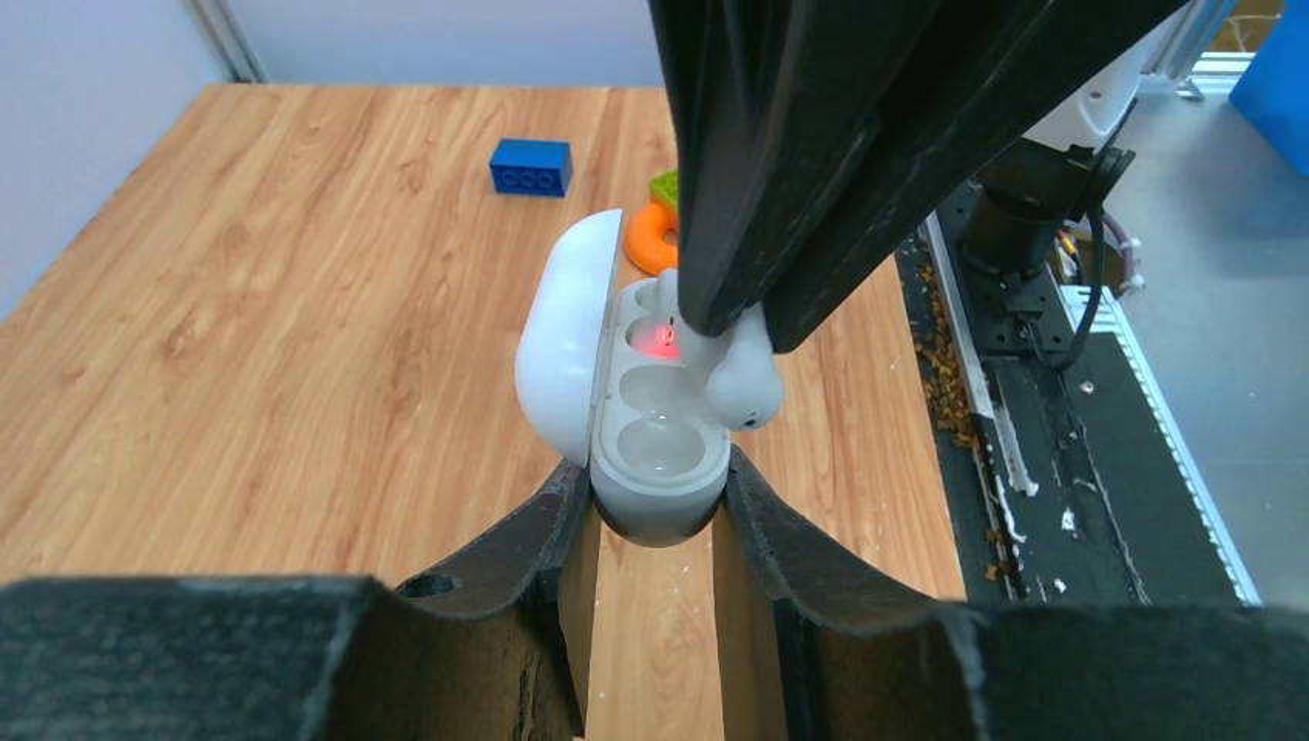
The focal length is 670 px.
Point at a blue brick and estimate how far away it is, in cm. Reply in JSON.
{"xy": [530, 162], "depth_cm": 57.5}
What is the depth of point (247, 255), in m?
0.559
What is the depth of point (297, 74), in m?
0.773
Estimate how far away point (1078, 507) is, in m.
0.410
